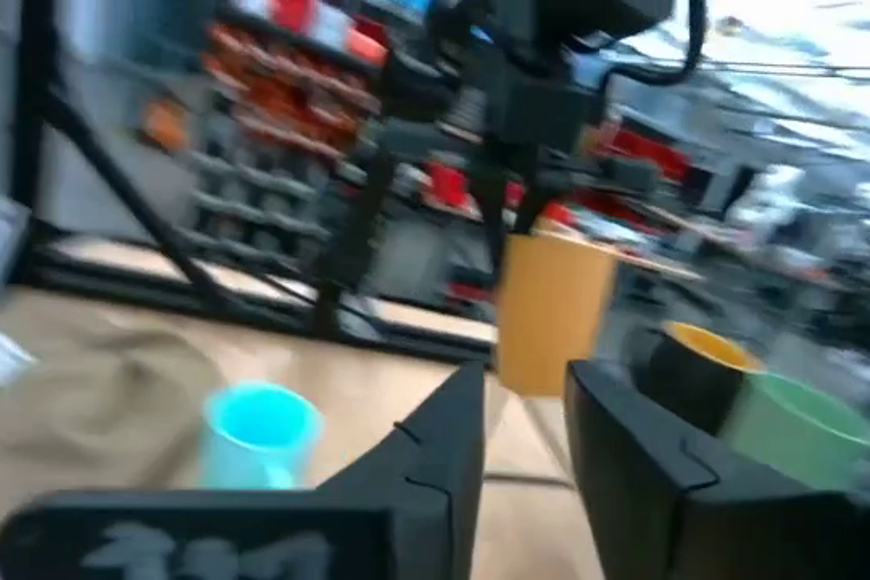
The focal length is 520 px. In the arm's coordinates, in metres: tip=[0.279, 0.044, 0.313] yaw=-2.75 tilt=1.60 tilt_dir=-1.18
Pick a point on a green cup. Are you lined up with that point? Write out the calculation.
Green cup: pixel (795, 427)
Spot straight below the gripper: below the picture
Gap right in the picture ≈ 0.250 m
Gap up in the picture ≈ 0.207 m
Picture right, in the arm's axes = (cos(yaw), sin(yaw)) = (cos(-2.75), sin(-2.75)) = (-0.924, -0.382)
Picture up, in the arm's axes = (-sin(yaw), cos(yaw)) = (0.382, -0.924)
Move = gap right × picture right + gap up × picture up = 0.250 × (-0.924, -0.382) + 0.207 × (0.382, -0.924) = (-0.152, -0.287) m
Target = tip + move = (0.279, 0.044) + (-0.152, -0.287) = (0.127, -0.243) m
Distance to move = √((-0.152)² + (-0.287)²) = 0.325 m
Lined up (within 0.02 m)? 0.325 ≥ 0.02, so no
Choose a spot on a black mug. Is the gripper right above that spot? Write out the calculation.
Black mug: pixel (690, 364)
Spot straight below the gripper: below the picture
Gap right in the picture ≈ 0.225 m
Gap up in the picture ≈ 0.318 m
Picture right, in the arm's axes = (cos(yaw), sin(yaw)) = (cos(-2.75), sin(-2.75)) = (-0.924, -0.382)
Picture up, in the arm's axes = (-sin(yaw), cos(yaw)) = (0.382, -0.924)
Move = gap right × picture right + gap up × picture up = 0.225 × (-0.924, -0.382) + 0.318 × (0.382, -0.924) = (-0.086, -0.380) m
Target = tip + move = (0.279, 0.044) + (-0.086, -0.380) = (0.193, -0.336) m
Distance to move = √((-0.086)² + (-0.380)²) = 0.390 m
Lined up (within 0.02 m)? 0.390 ≥ 0.02, so no
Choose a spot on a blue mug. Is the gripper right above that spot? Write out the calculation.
Blue mug: pixel (265, 424)
Spot straight below the gripper: below the picture
Gap right in the picture ≈ -0.121 m
Gap up in the picture ≈ 0.302 m
Picture right, in the arm's axes = (cos(yaw), sin(yaw)) = (cos(-2.75), sin(-2.75)) = (-0.924, -0.382)
Picture up, in the arm's axes = (-sin(yaw), cos(yaw)) = (0.382, -0.924)
Move = gap right × picture right + gap up × picture up = -0.121 × (-0.924, -0.382) + 0.302 × (0.382, -0.924) = (0.227, -0.233) m
Target = tip + move = (0.279, 0.044) + (0.227, -0.233) = (0.506, -0.189) m
Distance to move = √(0.227² + (-0.233)²) = 0.325 m
Lined up (within 0.02 m)? 0.325 ≥ 0.02, so no
